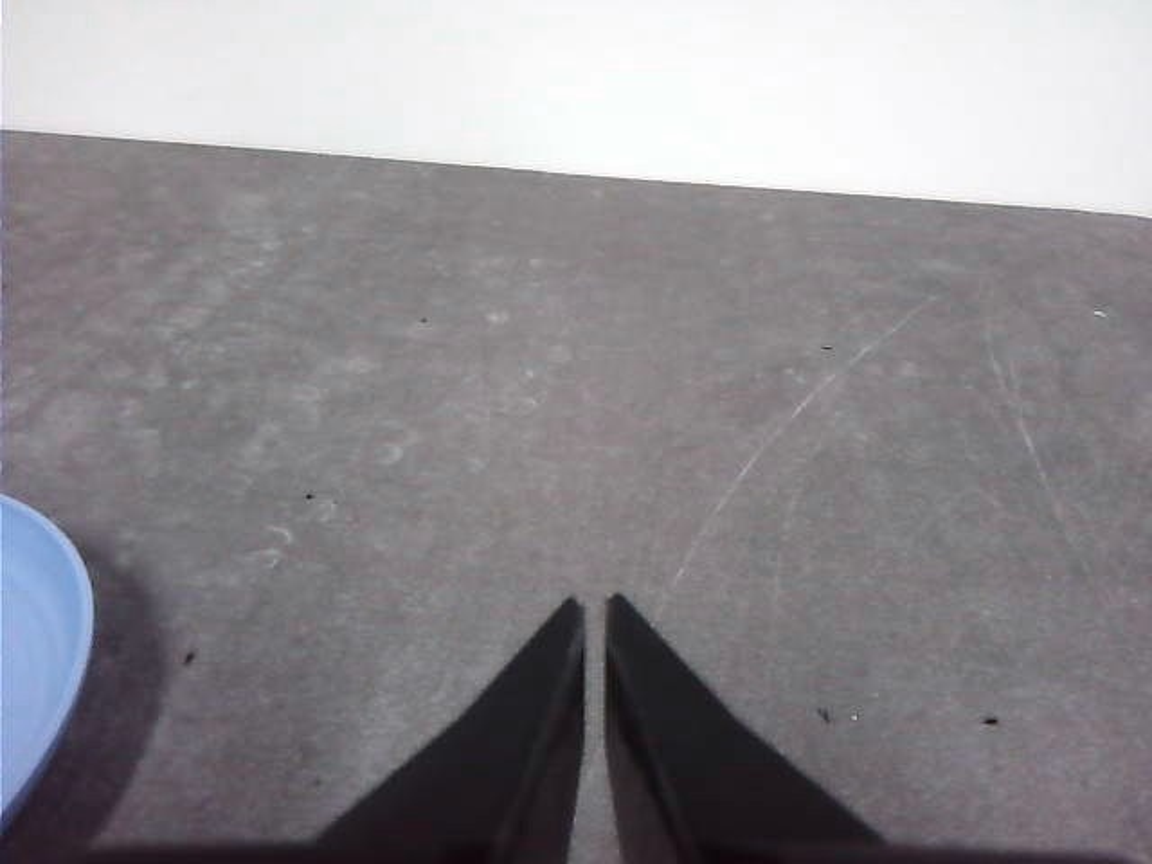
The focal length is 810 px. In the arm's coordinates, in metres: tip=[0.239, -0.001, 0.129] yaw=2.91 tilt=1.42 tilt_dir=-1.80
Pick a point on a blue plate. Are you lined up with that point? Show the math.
Blue plate: pixel (36, 657)
Spot straight below the gripper: below the image
Offset right in the image ≈ -0.165 m
Offset up in the image ≈ 0.085 m
Image right, in the arm's axes = (cos(yaw), sin(yaw)) = (cos(2.91), sin(2.91)) = (-0.973, 0.230)
Image up, in the arm's axes = (-sin(yaw), cos(yaw)) = (-0.230, -0.973)
Move = offset right × image right + offset up × image up = -0.165 × (-0.973, 0.230) + 0.085 × (-0.230, -0.973) = (0.141, -0.121) m
New position = tip + move = (0.239, -0.001) + (0.141, -0.121) = (0.380, -0.122) m
Length of the move = √(0.141² + (-0.121)²) = 0.186 m
Lined up (within 0.02 m)? 0.186 ≥ 0.02, so no
